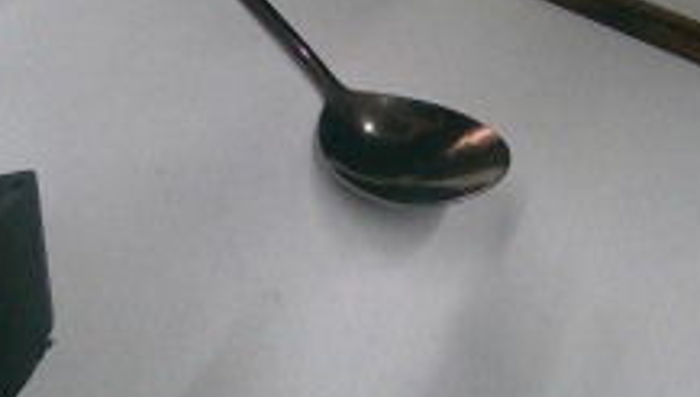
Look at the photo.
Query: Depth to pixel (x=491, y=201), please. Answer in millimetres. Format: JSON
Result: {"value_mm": 171}
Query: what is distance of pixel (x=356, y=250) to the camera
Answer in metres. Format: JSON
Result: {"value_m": 0.156}
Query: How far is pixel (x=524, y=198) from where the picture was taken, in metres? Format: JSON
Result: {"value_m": 0.173}
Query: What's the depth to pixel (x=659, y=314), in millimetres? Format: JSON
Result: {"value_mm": 161}
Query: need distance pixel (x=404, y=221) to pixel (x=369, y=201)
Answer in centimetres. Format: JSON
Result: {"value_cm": 0.9}
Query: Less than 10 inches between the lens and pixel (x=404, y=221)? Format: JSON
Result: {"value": true}
